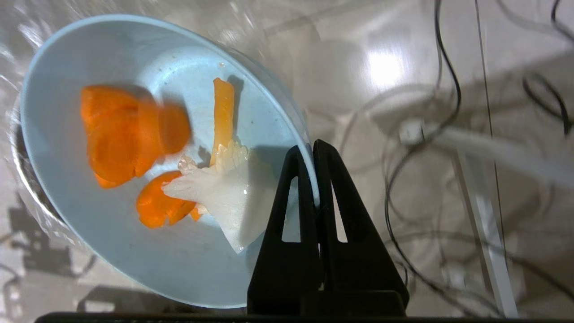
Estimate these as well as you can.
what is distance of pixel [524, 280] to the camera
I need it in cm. The camera sees pixel [524, 280] at a depth of 63.1 cm.
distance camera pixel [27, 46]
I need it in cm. The camera is separated from pixel [27, 46] by 53.6 cm.
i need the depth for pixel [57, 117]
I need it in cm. Pixel [57, 117] lies at roughly 11.2 cm from the camera.
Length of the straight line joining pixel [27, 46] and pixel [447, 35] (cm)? The distance from pixel [27, 46] to pixel [447, 35] is 78.2 cm.
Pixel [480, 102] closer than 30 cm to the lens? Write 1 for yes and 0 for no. 0
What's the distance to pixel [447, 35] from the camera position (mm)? In this image, the depth of pixel [447, 35] is roughly 533 mm.
